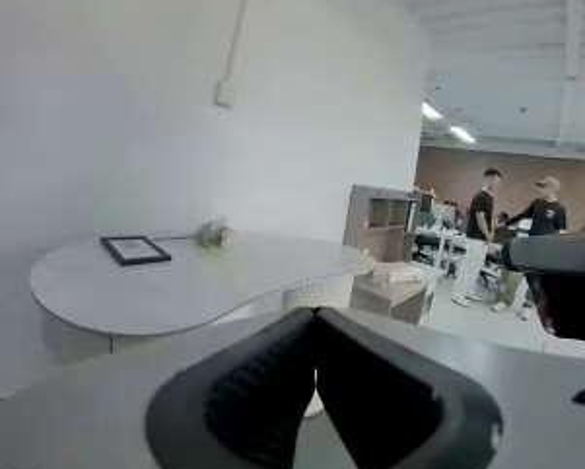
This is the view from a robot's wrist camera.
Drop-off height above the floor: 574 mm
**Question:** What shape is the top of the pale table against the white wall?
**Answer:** Curved and irregular, like a kidney bean

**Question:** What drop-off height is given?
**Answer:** The drop-off height is 574 mm above the floor.

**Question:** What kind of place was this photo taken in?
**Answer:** It looks like an open office or workspace with white walls.

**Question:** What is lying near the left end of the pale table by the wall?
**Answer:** A black picture frame

**Question:** Estimate depth: the point at (459, 318). (in feet)
**Answer:** 10.4 feet

**Question:** Which of these two is further from the camera: the point at (156, 224), the point at (348, 141)?
**Answer:** the point at (348, 141)

**Question:** How far does the table at (199, 277) lie from the point of view of this shot in feet?
**Answer:** 2.6 feet

